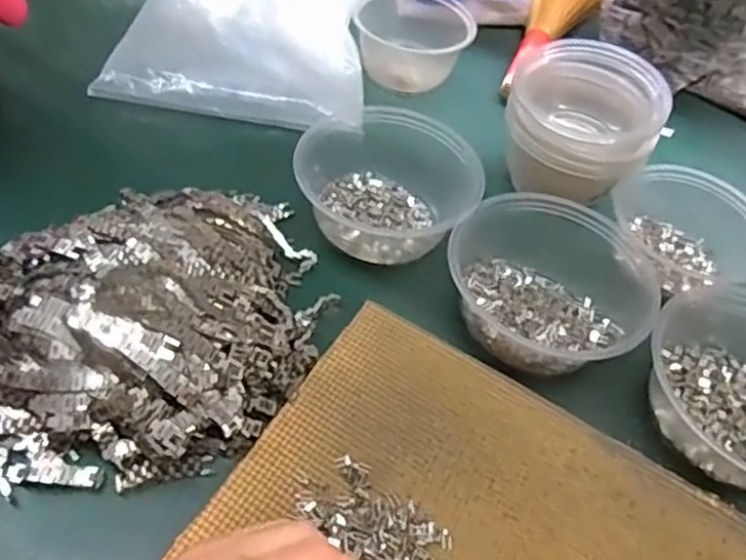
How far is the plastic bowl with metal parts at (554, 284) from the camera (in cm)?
47.2
